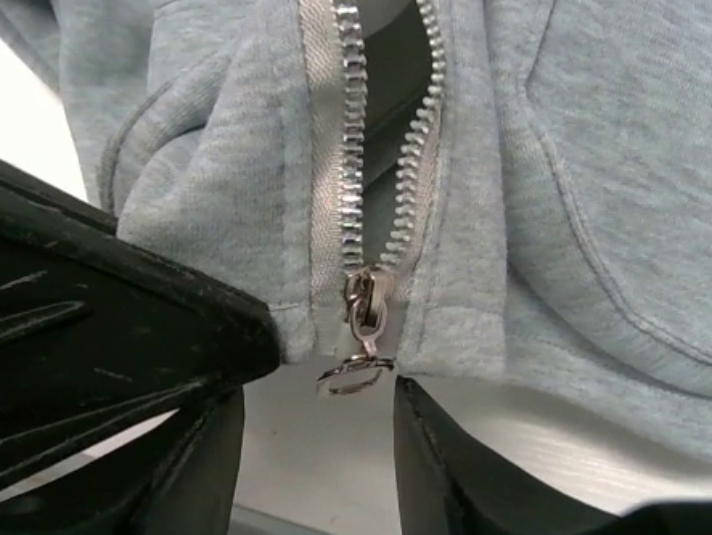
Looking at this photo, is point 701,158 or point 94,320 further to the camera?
point 701,158

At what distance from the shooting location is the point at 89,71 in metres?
0.308

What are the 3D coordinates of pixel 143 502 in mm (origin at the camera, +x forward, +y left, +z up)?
(78, 27, -30)

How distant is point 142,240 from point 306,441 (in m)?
0.179

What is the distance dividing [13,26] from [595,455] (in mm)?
326

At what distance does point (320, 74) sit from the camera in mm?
116

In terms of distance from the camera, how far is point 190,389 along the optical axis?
12.3 cm

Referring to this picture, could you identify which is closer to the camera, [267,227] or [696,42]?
[267,227]

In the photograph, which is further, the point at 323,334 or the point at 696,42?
the point at 696,42

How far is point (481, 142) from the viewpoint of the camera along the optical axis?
0.141 meters

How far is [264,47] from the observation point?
0.117 m

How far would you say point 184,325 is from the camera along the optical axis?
12.1cm

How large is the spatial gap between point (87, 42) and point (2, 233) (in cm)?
23.2

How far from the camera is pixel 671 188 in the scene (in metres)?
0.190

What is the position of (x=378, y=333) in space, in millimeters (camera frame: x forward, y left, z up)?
(130, -5, -14)

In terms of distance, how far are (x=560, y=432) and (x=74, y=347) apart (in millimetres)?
196

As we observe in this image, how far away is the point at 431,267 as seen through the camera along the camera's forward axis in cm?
13.4

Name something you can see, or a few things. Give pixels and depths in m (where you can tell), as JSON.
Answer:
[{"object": "jacket", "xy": [601, 138]}, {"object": "table", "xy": [537, 460]}, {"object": "shiny metal slider", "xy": [360, 315], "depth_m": 0.128}]
